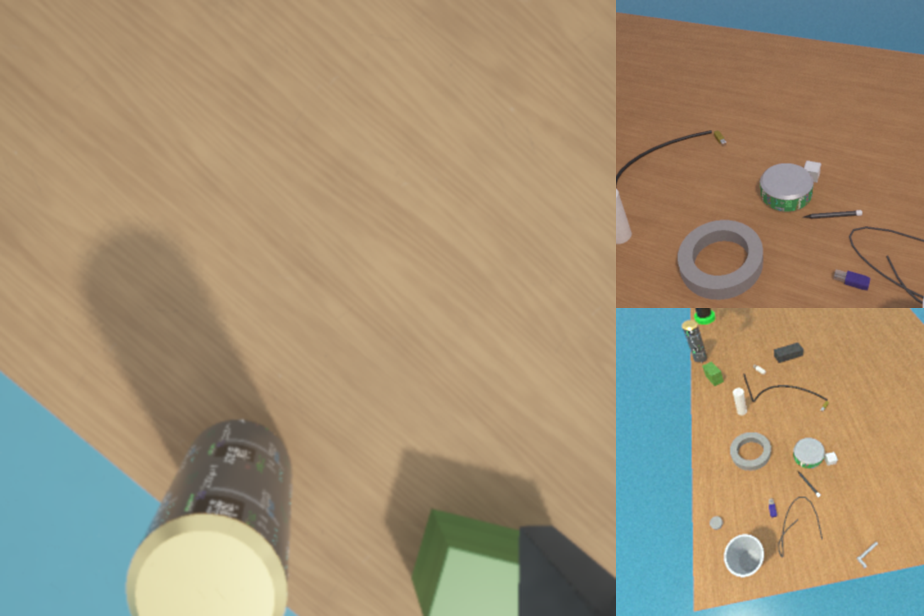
Query: I need to know: is the block at (469, 578) nearer the camera than the can at (216, 549) is?
Result: Nope
Query: What's the depth of the spot at pixel (498, 190) in this frame? Answer in a sentence.
Result: It's 36.5 cm away.
Query: camera to the spot at pixel (231, 435) distance pls
Answer in a sentence.
Result: It's about 34.1 cm away.
Query: Which object has the greater depth, the spot at pixel (249, 121) or the spot at pixel (81, 580)? Tell me briefly.
Result: Probably the spot at pixel (81, 580).
